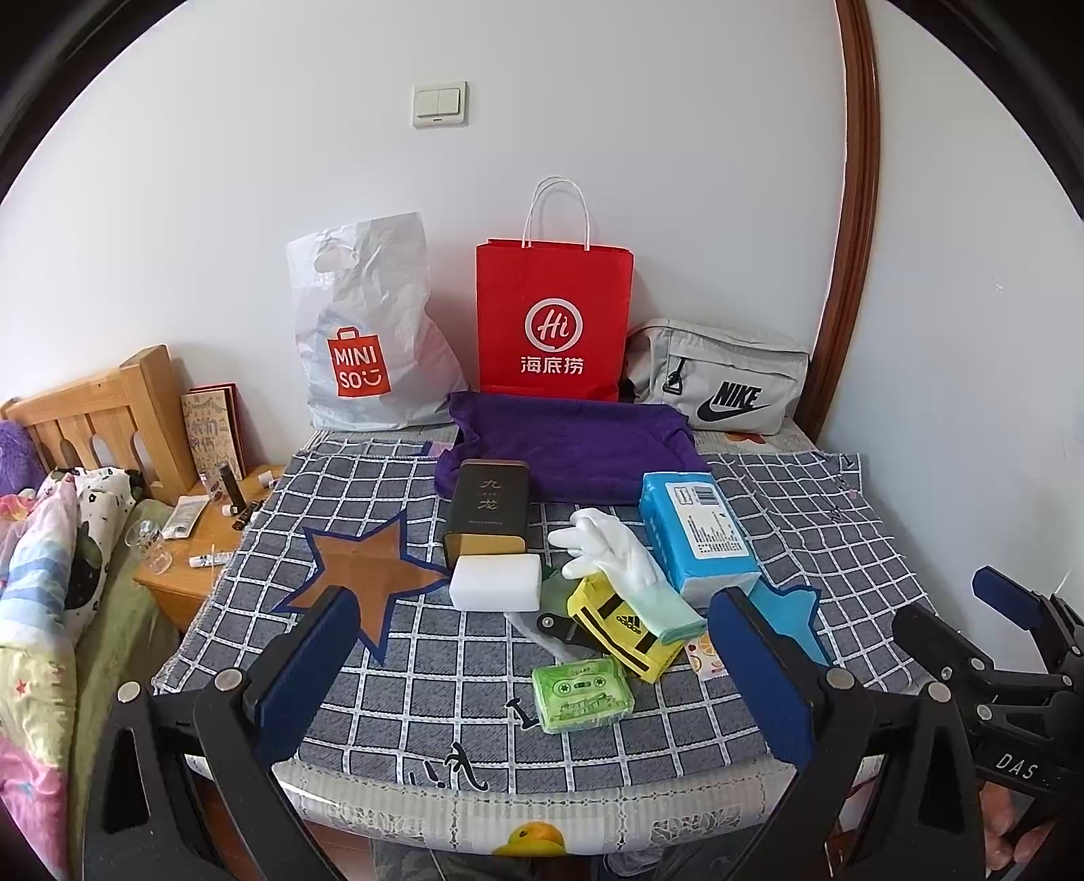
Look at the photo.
The width across the white foam block works out to 5 centimeters.
Out of the white foam block and the green tissue pack, closest to the camera is the green tissue pack.
At full length, the white foam block measures close to 8 centimeters.
